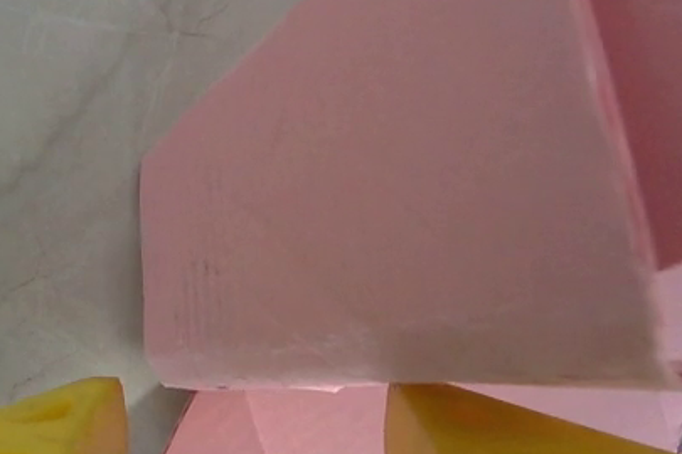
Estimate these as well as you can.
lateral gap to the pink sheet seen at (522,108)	Right 0.9 in
